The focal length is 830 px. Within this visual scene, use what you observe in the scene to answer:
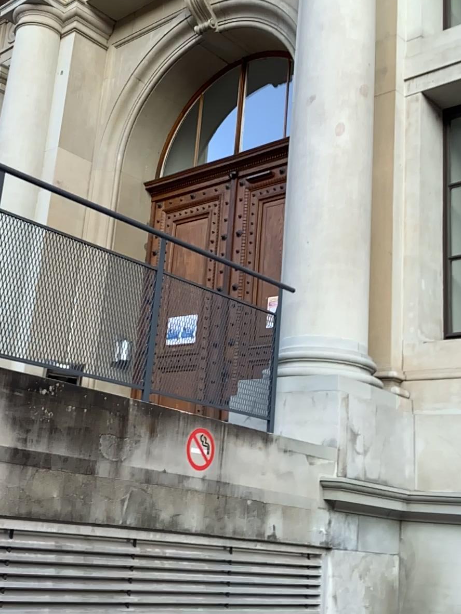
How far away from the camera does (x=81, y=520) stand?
11.4 ft

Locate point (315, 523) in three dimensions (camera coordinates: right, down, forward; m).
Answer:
(0.47, 1.19, 4.67)

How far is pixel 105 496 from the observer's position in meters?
3.58

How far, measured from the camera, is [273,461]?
4429 mm

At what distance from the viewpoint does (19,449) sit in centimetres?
324

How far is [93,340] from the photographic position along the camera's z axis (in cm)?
418

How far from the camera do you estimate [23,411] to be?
3.26m

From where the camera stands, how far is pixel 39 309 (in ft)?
12.7

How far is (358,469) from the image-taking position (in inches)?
201

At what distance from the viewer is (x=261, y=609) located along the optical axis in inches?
169
